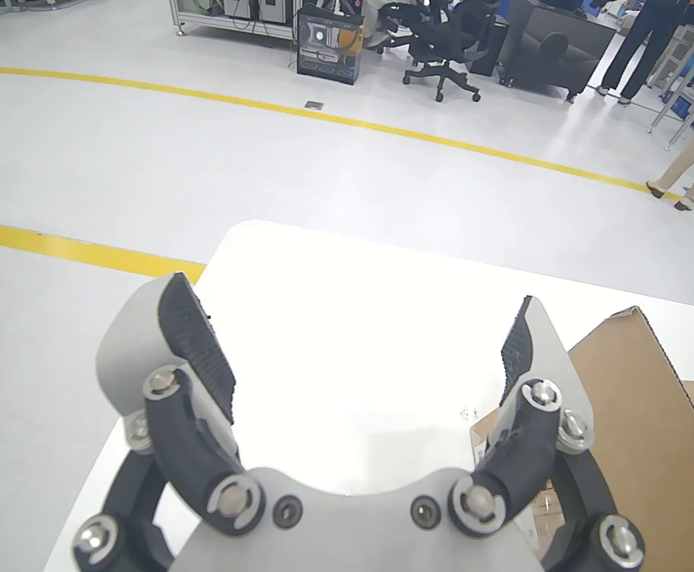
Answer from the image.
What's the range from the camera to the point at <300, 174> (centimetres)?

Estimated at 169.6 cm.

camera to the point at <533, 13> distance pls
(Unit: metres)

About 2.484 m.

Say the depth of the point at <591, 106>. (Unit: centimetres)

Maybe 291.6 cm.

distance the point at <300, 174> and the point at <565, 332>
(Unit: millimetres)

~1486 mm

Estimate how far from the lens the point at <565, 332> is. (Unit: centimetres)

50.1 cm, roughly.

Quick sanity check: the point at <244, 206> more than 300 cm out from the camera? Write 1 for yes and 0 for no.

0

